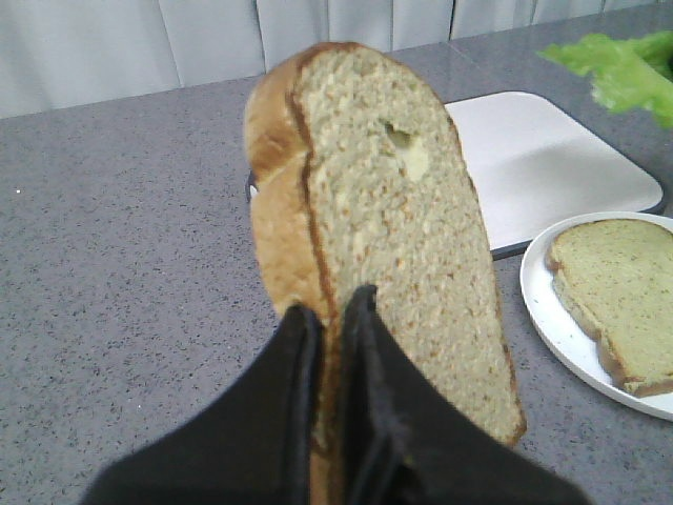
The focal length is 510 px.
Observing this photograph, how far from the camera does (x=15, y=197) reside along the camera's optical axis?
51.9cm

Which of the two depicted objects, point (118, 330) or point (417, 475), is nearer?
point (417, 475)

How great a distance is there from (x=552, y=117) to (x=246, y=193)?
0.344 metres

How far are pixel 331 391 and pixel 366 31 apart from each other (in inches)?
27.37

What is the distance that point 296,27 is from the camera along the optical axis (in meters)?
0.689

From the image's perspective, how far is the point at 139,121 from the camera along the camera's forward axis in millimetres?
627

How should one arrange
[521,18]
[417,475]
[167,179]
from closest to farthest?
[417,475] → [167,179] → [521,18]

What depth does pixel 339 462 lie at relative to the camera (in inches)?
4.23

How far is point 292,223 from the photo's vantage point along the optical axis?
12.2 cm

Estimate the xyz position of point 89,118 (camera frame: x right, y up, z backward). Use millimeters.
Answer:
(-305, 136, -640)

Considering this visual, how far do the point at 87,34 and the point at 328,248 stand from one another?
630 mm

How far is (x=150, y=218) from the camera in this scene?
1.584 ft

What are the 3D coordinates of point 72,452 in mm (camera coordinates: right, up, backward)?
(-160, -135, -313)

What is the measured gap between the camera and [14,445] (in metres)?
0.318

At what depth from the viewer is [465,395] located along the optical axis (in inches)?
6.62

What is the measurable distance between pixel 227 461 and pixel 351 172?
3.40 inches

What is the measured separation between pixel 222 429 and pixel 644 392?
1.044 feet

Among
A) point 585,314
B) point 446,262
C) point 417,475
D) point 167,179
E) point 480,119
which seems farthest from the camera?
point 480,119

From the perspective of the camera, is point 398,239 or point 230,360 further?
point 230,360

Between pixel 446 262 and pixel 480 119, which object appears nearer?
pixel 446 262

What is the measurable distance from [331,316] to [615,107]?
0.277 meters

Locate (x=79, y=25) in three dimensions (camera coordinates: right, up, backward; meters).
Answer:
(-0.306, 0.241, -0.616)

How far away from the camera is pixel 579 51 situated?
1.182 ft
